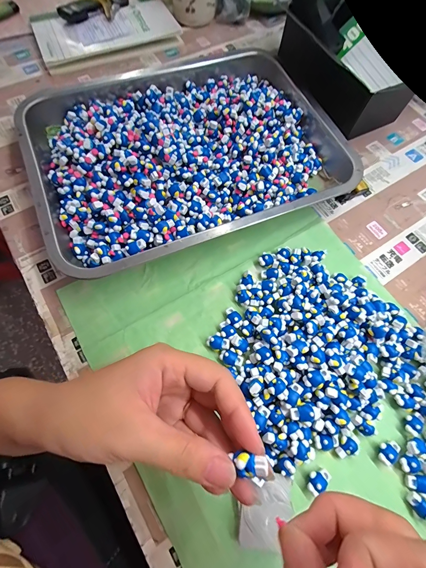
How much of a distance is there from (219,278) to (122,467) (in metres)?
0.19

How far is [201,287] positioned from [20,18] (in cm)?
48.7

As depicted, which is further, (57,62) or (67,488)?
(57,62)

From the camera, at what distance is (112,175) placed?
0.918 ft

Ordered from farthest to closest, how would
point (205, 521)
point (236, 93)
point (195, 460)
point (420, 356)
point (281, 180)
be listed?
point (236, 93), point (281, 180), point (420, 356), point (205, 521), point (195, 460)

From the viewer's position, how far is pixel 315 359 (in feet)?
0.79

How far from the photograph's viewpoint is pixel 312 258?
0.30 meters

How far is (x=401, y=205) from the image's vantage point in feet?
1.14

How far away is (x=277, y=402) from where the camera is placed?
238 millimetres

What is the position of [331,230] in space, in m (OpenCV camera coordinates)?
(0.141, -0.063, 0.327)

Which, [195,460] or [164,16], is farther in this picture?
[164,16]

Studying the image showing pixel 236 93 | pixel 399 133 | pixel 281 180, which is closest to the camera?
pixel 281 180

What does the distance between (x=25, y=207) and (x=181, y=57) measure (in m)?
0.31

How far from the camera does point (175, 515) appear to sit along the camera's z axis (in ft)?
0.71

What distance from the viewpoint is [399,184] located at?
1.183 ft

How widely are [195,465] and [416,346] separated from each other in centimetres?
24.2

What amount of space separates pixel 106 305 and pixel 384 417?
0.29m

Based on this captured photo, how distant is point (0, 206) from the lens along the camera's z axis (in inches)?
12.87

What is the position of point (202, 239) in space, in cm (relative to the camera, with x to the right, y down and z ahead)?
(-1.0, -4.3, 26.5)

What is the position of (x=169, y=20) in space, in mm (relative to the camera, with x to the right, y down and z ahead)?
(-63, -379, 396)

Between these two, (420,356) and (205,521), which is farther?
(420,356)

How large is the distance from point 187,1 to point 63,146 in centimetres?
30.5

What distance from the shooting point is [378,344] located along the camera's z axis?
0.26 metres
